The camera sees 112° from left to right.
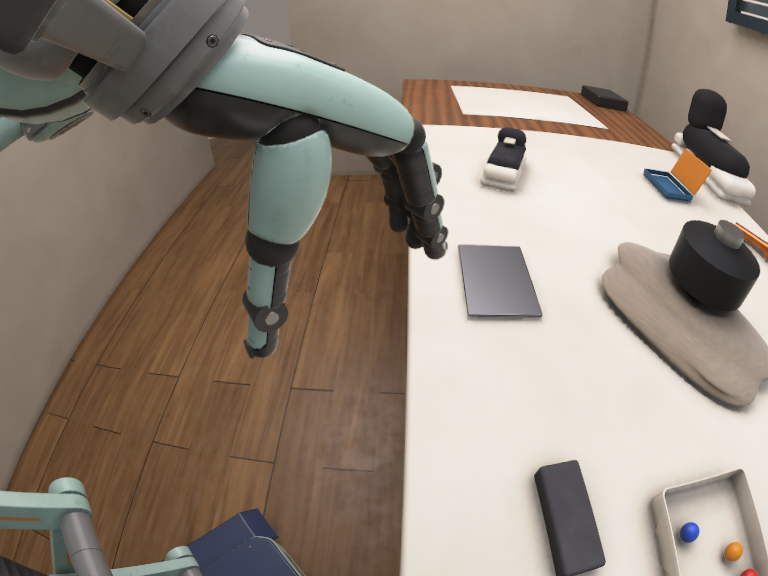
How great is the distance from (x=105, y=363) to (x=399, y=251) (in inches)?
59.29

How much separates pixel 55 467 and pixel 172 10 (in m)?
1.72

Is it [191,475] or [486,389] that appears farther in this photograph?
[191,475]

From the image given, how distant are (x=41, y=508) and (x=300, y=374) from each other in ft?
3.73

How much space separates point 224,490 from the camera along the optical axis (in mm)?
1055

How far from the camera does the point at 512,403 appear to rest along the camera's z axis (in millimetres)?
468

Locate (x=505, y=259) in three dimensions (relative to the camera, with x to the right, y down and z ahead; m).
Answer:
(0.215, -0.050, 0.670)

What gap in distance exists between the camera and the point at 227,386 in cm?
135.7

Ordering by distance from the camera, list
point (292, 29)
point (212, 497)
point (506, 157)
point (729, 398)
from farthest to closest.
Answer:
point (292, 29) > point (212, 497) > point (506, 157) > point (729, 398)

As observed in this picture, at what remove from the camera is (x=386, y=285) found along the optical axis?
1751 mm

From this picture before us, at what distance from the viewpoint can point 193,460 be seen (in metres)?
1.13

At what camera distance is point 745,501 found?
29.1 cm

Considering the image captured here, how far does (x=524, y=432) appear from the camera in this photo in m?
0.44

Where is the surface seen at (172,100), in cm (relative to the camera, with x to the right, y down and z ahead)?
(-6.4, -5.7, 9.7)

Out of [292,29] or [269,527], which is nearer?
[269,527]

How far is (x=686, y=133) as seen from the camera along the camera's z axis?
107.0cm

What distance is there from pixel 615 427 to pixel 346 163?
2.41 m

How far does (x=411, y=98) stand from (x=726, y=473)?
1596 mm

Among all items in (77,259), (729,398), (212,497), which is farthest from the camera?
(77,259)

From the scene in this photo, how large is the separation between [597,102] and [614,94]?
175mm

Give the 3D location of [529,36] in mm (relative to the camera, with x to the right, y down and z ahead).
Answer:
(857, -1481, 1871)

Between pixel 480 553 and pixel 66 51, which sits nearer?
pixel 66 51

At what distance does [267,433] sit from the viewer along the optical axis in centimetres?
121.7
